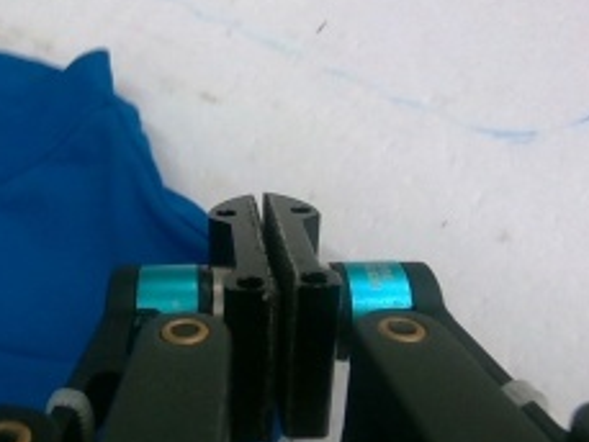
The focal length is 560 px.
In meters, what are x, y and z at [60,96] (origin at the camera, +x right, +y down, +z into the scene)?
(-0.059, -0.032, 0.136)

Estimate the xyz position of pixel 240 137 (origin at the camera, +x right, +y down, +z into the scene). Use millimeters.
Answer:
(-14, -21, 141)

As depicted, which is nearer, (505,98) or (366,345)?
(366,345)

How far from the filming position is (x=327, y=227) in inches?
5.06

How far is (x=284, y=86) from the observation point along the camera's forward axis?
150mm

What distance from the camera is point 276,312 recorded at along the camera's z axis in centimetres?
8.3

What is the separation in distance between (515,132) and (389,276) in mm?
74

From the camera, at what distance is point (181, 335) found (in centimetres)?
6.9

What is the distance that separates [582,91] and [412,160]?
47mm

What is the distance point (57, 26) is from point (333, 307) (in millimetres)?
132

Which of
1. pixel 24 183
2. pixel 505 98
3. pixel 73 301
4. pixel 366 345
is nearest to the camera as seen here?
pixel 366 345

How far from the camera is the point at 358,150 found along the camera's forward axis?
0.460ft

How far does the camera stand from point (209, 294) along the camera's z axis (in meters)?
0.083

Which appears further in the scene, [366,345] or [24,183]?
[24,183]

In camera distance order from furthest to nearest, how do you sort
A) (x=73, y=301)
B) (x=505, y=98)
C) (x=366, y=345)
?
1. (x=505, y=98)
2. (x=73, y=301)
3. (x=366, y=345)

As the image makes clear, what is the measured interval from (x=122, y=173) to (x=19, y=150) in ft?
0.103

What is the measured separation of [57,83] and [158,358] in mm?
103

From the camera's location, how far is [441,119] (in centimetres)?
14.6

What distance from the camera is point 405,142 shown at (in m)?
0.142

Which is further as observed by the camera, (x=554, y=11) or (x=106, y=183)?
(x=554, y=11)

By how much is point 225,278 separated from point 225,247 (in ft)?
0.059

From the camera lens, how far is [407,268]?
0.294 ft

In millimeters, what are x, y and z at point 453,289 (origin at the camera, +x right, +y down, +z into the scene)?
(32, 14, 122)
